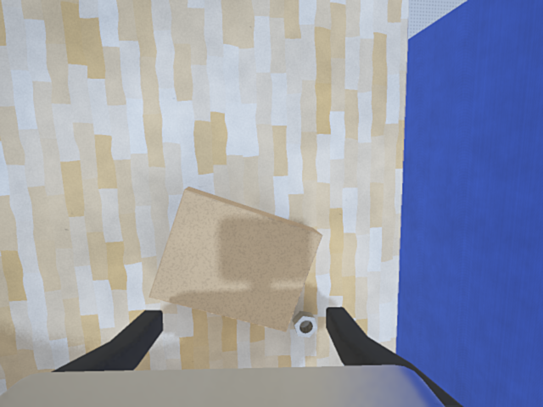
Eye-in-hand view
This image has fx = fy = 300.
**Question:** The nut @ <308, 328> — depth?
Options: 0.230 meters | 0.373 meters
**Answer:** 0.230 meters

**Question:** camera to the box @ <235, 260> distance pls
Options: 0.376 meters | 0.192 meters
**Answer:** 0.192 meters

**Question:** what is distance of pixel <495, 19> to the camera
Options: 0.446 meters | 0.282 meters
**Answer:** 0.446 meters

**Question:** Measure the straight-line distance from the box @ <235, 260> to the nut @ <308, 328>.
Options: 0.156 meters | 0.087 meters | 0.028 meters | 0.049 meters
**Answer:** 0.087 meters

**Question:** Let me know the depth of pixel <211, 68>.
Options: 0.196 meters | 0.379 meters
**Answer:** 0.196 meters

**Question:** Can you tell if pixel <85, 172> is more than 0.1 meters away from the camera?
Options: No | Yes
**Answer:** Yes

**Question:** Pixel <36, 214> — depth?
Options: 0.809 meters | 0.311 meters | 0.192 meters | 0.501 meters
**Answer:** 0.192 meters

